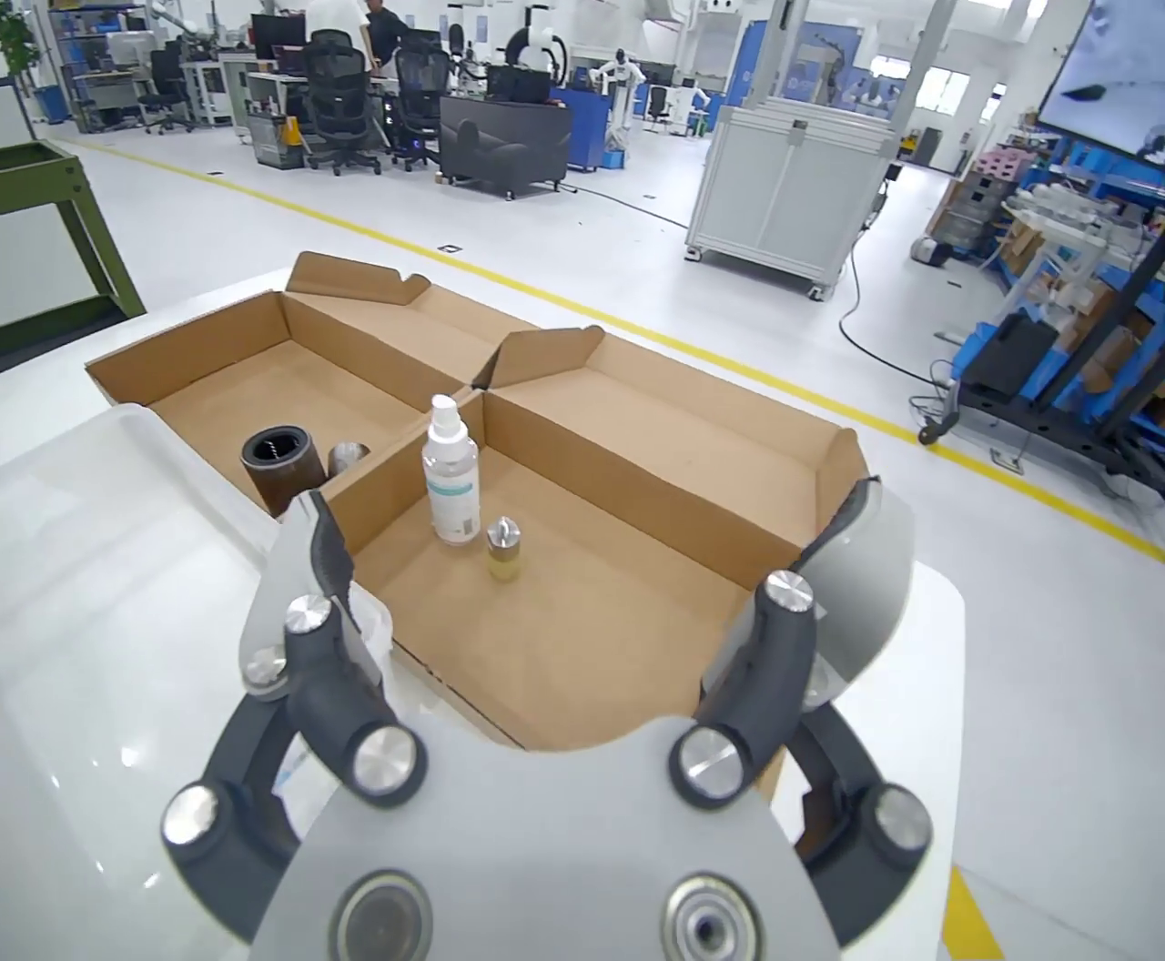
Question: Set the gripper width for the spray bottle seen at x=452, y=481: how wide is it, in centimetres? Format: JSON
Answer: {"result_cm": 3.9}

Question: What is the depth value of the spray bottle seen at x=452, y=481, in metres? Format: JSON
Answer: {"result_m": 0.311}

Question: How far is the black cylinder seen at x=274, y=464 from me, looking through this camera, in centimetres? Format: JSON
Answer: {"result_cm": 32.1}

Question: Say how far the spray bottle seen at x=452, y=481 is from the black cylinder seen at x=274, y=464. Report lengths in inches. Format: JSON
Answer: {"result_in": 5.5}

